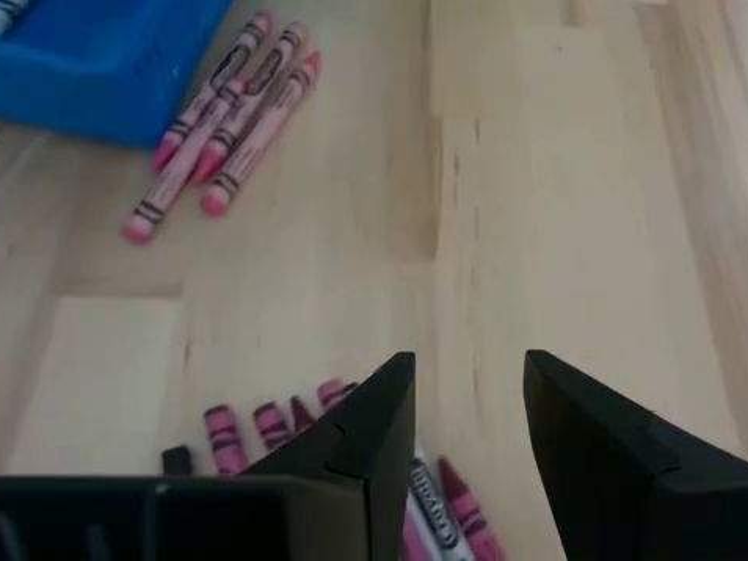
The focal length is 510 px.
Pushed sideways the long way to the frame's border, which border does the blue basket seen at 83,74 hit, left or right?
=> right
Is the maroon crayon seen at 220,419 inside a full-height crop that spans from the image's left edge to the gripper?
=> yes
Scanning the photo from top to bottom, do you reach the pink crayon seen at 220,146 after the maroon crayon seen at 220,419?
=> no
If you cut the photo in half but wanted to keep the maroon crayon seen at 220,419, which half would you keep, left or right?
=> left
